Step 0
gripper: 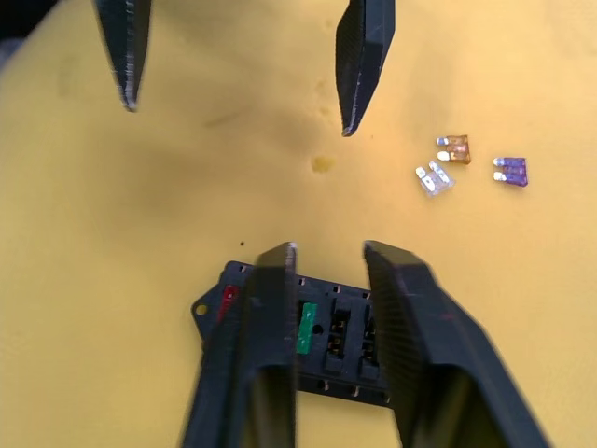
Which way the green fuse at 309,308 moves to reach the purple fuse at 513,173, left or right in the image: right.
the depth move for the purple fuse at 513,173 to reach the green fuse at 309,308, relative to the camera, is closer
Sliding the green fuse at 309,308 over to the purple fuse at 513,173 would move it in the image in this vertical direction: up.
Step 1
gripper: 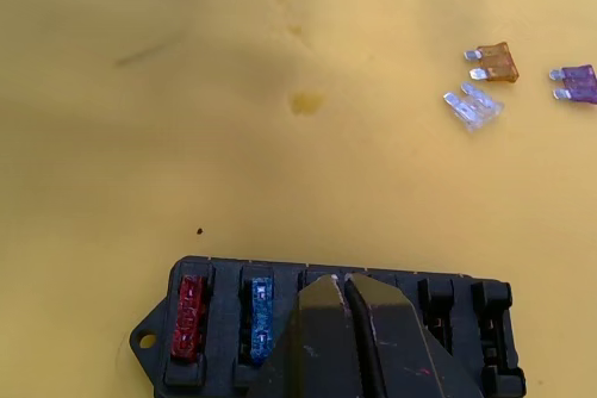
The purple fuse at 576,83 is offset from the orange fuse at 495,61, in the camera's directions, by 4 cm right, 1 cm down and 0 cm forward.
